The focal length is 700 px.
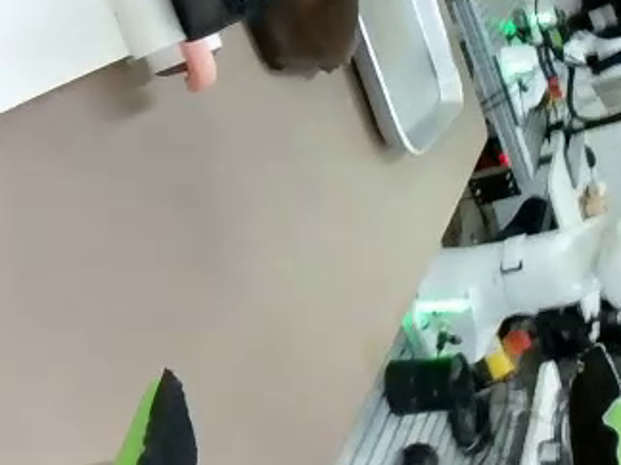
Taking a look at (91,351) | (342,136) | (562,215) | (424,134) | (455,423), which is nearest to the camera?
(91,351)

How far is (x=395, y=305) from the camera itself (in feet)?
2.196

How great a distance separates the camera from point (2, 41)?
0.290m

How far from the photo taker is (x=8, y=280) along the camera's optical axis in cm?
30.8

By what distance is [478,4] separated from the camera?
2077 millimetres

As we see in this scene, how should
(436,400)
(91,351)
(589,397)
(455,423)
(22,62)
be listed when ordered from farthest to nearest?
(455,423) > (436,400) > (91,351) > (22,62) > (589,397)

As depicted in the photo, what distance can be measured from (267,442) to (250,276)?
11.5 centimetres

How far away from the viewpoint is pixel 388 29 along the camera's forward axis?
77.8cm

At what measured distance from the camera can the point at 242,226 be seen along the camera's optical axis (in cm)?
47.9

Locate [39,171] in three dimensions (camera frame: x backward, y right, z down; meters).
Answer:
(-0.333, -0.137, -0.029)

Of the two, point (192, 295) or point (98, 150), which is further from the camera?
point (192, 295)

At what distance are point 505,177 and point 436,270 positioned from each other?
4.456 feet

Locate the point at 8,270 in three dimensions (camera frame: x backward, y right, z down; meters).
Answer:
(-0.308, -0.142, 0.021)

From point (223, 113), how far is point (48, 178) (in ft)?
0.552

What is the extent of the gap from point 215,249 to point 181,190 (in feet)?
0.153

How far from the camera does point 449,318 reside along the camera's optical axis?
1037 mm

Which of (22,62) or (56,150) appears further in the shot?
(56,150)

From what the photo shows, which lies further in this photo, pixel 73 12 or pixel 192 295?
pixel 192 295

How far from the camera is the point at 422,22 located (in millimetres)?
891

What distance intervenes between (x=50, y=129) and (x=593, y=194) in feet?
8.542

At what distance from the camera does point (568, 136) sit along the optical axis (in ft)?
8.301

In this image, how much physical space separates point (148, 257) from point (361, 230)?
0.278 meters

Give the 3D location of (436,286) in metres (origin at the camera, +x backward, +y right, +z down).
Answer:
(-1.035, 0.188, 0.082)
